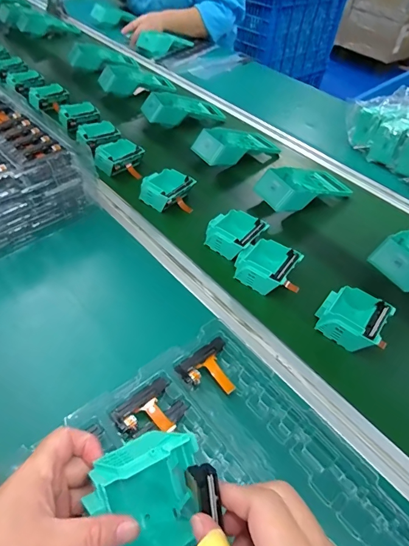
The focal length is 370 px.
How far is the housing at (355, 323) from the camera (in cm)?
49.1
